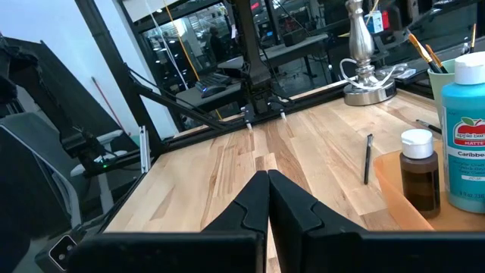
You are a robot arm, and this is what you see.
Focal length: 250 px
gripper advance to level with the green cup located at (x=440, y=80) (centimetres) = 27.3
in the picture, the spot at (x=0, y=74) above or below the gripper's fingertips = above
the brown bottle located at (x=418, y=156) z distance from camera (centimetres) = 24.7
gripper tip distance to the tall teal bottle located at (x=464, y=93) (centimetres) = 22.0
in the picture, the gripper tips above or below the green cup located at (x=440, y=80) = below
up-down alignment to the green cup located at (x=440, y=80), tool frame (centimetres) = up 0.7
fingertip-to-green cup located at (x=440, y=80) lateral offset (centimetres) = right 27.5
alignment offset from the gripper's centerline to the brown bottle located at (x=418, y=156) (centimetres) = right 16.2, down 5.0
